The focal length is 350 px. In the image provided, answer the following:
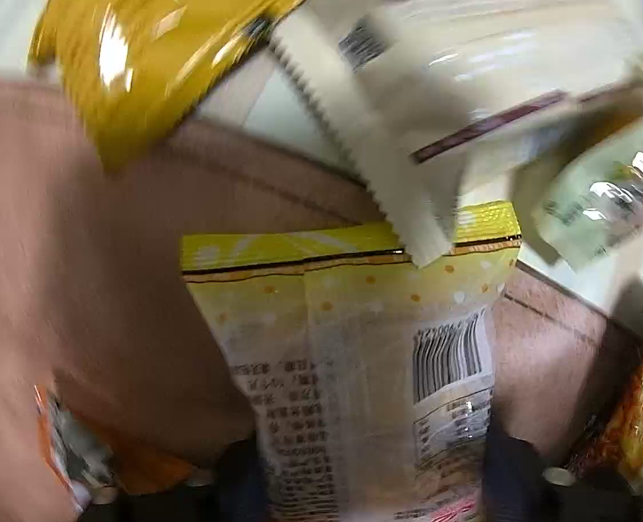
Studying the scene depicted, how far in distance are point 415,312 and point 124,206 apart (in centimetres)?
9.5

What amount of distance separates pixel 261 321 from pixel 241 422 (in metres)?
0.042

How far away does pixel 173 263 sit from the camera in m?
0.101

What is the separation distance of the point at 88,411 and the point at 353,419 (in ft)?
0.333

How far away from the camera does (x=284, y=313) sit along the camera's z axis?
0.088 meters

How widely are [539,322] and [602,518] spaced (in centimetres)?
7.0

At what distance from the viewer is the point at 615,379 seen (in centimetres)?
10.0

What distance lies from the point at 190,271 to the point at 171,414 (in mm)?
55

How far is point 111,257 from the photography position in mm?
102

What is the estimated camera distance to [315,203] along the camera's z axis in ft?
0.314

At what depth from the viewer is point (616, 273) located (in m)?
0.096

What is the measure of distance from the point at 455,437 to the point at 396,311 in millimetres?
43

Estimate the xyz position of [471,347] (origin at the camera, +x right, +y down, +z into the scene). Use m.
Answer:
(0.041, 0.023, 0.088)

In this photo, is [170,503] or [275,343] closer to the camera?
[170,503]

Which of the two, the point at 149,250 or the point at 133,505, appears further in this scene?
the point at 149,250

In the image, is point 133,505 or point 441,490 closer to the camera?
point 133,505

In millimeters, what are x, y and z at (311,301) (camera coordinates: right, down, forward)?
(-3, 10, 88)

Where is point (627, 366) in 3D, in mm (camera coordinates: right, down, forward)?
(126, 39, 100)

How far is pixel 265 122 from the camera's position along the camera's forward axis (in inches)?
3.58

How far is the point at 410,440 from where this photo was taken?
0.294ft

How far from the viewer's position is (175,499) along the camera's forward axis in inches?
2.52
